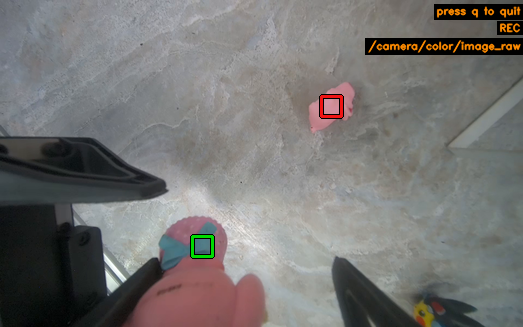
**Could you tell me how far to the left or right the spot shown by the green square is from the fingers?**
2 cm left

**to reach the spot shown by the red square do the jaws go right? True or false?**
true

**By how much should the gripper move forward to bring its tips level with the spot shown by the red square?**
11 cm

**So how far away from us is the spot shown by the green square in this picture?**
9 cm

